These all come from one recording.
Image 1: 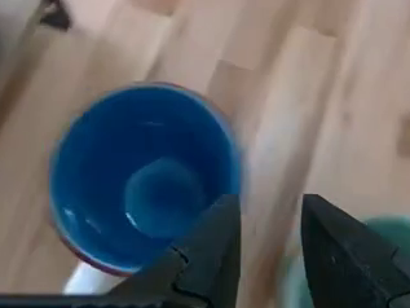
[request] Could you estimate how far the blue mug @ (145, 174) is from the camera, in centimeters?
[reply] It's 28.1 cm away.
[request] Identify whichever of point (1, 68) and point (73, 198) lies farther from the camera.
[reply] It's point (1, 68).
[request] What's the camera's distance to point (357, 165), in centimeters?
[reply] It's roughly 29.1 cm from the lens.
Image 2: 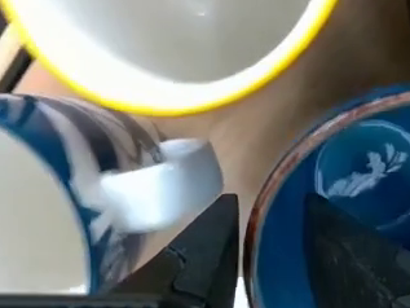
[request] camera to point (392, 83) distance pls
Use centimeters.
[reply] Looks like 17.5 cm.
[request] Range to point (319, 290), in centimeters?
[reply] 8.9 cm, roughly.
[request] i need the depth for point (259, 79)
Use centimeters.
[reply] Point (259, 79) sits about 9.3 cm away.
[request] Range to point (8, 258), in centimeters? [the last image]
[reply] It's 11.5 cm away.
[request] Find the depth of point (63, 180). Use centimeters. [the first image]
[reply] Maybe 19.3 cm.
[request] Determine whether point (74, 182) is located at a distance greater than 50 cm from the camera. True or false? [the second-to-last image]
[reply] false
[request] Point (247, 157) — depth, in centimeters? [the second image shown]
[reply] It's 19.6 cm away.
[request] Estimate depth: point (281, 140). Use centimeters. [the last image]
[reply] It's 19.1 cm away.
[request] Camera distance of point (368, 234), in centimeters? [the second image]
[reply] Roughly 7.9 cm.
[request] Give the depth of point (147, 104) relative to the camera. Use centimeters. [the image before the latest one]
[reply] About 20.7 cm from the camera.
